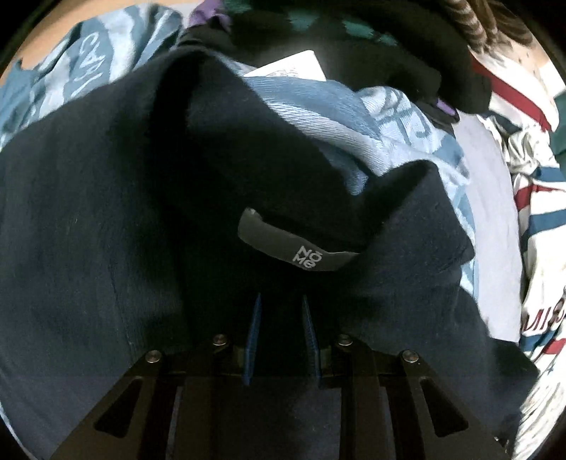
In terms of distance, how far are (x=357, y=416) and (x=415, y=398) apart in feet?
0.073

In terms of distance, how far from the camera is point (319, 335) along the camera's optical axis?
0.285ft

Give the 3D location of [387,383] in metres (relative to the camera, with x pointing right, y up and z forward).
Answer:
(0.042, -0.056, 0.063)

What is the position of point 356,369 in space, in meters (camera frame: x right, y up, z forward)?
(0.027, -0.047, 0.065)

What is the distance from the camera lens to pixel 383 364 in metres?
0.069

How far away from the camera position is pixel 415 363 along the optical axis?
63 millimetres

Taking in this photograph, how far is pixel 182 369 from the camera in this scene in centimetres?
6.6

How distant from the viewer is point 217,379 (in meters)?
0.062

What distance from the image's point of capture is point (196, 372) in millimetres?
62

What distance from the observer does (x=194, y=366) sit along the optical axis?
6.5 centimetres

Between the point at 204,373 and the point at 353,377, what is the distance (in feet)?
0.170

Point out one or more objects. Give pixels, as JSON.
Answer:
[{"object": "pale blue printed garment", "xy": [311, 117]}, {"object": "black garment", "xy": [407, 60]}, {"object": "white card", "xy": [294, 67]}, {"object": "dark navy garment", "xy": [88, 212]}]

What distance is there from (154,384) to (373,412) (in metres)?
0.071

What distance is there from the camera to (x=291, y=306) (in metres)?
0.117
